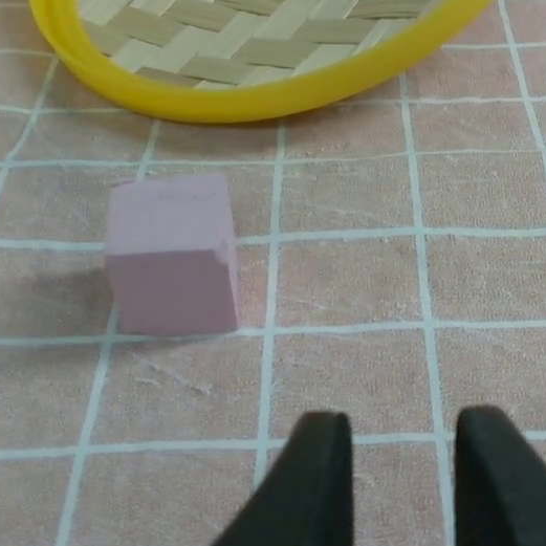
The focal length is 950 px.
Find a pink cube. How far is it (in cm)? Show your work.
Location: (171, 261)
Edge pixels: (164, 178), (177, 335)
Apparent size = √((177 − 164)² + (335 − 178)²) = 158 px
Real size ≈ 4.7 cm
Depth = focal length × real size / apparent size = 950 × 4.7 / 158 = 28.3 cm
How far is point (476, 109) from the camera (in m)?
0.370
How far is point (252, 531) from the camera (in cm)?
8.6
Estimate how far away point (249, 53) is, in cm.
38.0
